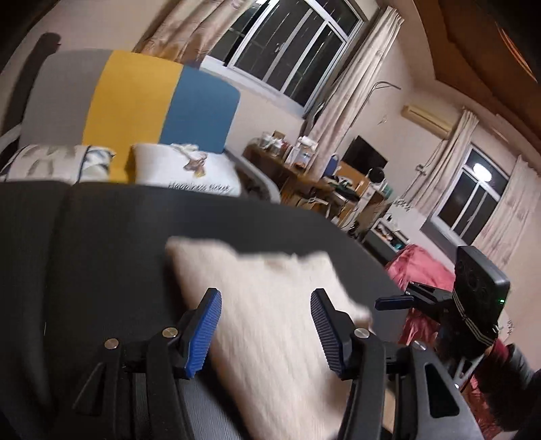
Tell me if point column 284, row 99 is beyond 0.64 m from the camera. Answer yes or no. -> Yes.
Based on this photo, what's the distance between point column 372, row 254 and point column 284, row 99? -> Approx. 2.20 m.
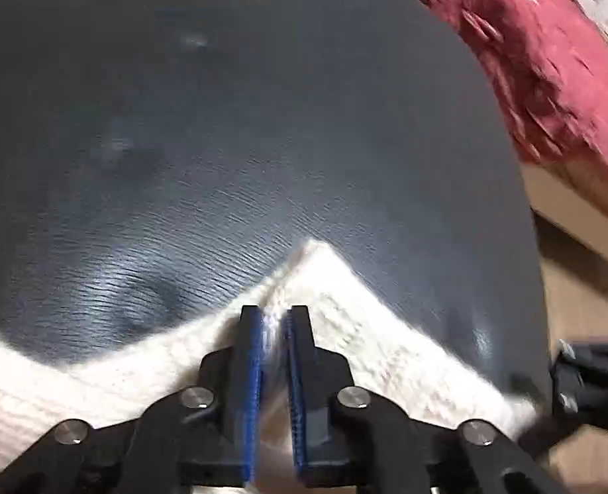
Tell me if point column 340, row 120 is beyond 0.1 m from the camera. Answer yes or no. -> Yes.
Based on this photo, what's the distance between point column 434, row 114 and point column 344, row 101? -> Approx. 0.08 m.
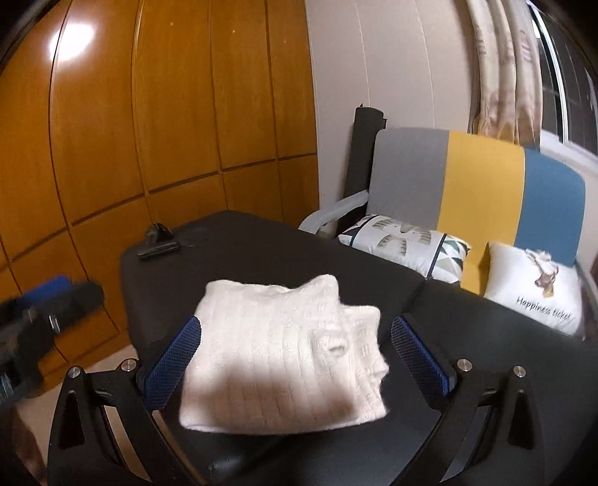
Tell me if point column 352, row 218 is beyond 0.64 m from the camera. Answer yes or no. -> Yes.
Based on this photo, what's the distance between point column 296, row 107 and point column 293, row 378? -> Approx. 1.46 m.
